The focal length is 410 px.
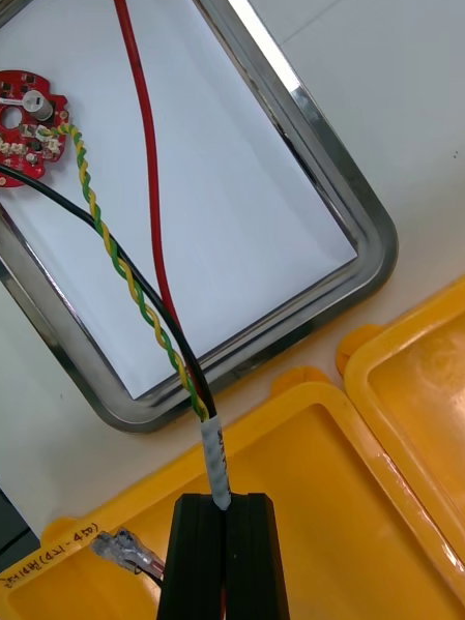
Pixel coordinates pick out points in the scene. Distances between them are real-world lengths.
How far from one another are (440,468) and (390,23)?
1.114 ft

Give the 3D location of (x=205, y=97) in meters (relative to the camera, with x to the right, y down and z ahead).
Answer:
(-0.020, -0.159, 0.302)

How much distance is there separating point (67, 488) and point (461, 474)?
1.086 feet

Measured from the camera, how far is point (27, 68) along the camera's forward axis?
12.06 inches

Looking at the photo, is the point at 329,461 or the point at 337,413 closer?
the point at 337,413

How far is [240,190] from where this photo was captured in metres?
0.310

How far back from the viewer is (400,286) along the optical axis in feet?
1.032

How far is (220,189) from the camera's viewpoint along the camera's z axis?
311 mm

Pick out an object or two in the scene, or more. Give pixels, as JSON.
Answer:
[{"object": "connector", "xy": [125, 549]}]

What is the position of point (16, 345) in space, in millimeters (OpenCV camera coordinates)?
(-184, 30, 342)

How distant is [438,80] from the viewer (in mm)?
294

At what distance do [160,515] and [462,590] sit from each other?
0.752ft

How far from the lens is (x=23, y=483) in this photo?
359 mm

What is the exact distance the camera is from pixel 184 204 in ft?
1.028

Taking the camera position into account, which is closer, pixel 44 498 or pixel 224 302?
pixel 224 302

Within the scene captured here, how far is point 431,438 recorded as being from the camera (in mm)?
327

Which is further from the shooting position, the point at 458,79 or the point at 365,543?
the point at 365,543

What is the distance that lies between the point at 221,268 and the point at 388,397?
16.7 cm
